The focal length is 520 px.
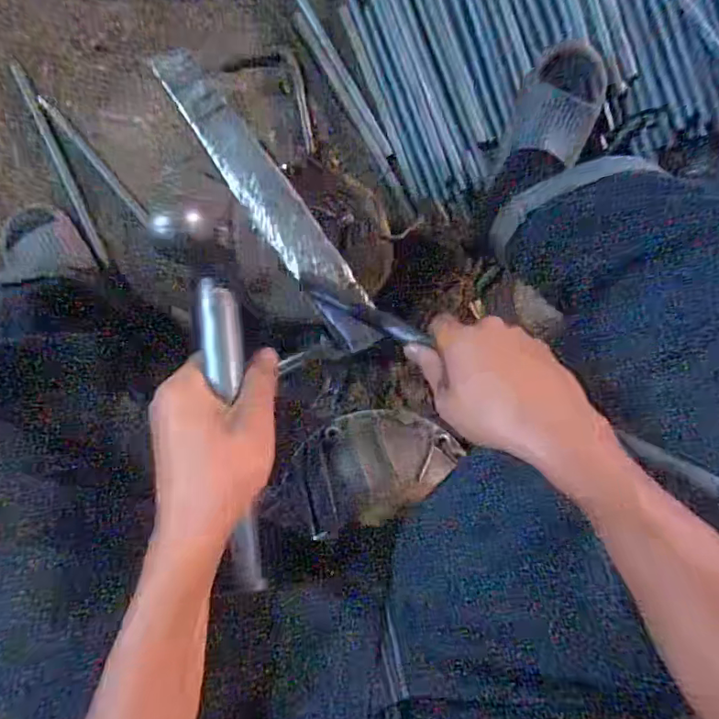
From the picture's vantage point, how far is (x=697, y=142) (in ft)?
2.383

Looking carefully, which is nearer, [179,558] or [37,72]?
[179,558]

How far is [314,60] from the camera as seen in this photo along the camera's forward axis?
0.761 metres

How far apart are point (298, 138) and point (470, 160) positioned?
0.839ft

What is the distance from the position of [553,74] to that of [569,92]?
0.035 meters

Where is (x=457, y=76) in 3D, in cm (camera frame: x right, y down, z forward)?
(14.2, -41.0, 74.7)

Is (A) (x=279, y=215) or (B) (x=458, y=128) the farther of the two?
(B) (x=458, y=128)

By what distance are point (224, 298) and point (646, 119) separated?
69.8 centimetres

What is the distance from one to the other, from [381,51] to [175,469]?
2.320 ft

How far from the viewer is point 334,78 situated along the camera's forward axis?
0.763 m

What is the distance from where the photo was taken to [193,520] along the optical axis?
29.4cm

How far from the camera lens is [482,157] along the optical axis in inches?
29.43

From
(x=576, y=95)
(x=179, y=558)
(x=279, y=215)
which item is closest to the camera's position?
(x=179, y=558)

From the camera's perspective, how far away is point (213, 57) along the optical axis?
30.01 inches

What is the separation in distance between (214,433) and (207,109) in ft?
0.964

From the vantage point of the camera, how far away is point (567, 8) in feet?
2.259

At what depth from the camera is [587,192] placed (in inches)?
23.99

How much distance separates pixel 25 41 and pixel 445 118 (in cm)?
62.6

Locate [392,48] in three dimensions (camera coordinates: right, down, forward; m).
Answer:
(0.049, -0.458, 0.757)

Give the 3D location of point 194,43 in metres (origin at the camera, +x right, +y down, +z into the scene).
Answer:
(-0.246, -0.471, 0.768)

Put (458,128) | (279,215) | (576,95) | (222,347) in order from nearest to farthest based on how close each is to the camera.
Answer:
(222,347) → (279,215) → (576,95) → (458,128)

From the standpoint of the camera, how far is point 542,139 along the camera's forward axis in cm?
70.9

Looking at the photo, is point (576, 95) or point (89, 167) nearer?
point (576, 95)
